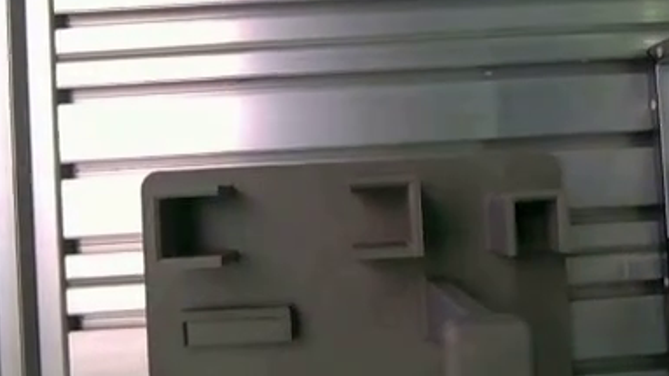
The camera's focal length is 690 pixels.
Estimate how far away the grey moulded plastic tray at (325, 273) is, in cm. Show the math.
Real size ≈ 21.9 cm
Edges: (148, 349), (572, 325)
Size in pixels = √((572 - 148)² + (349 - 325)²) = 425 px
Distance = focal length · real size / size in pixels = 690 · 21.9 / 425 = 35.6 cm
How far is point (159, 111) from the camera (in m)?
0.365
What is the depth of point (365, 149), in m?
0.367
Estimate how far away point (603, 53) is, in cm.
37.0
